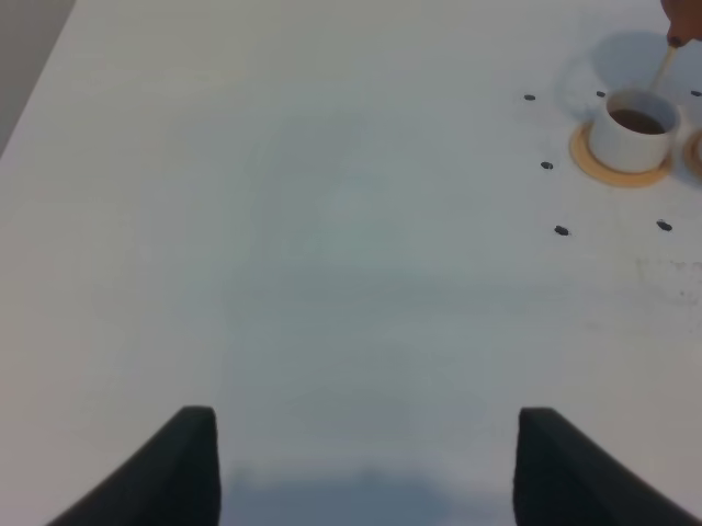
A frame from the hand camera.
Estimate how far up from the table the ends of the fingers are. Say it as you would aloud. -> Eight inches
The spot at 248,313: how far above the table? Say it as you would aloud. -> Zero inches
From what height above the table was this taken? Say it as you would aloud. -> Twelve inches
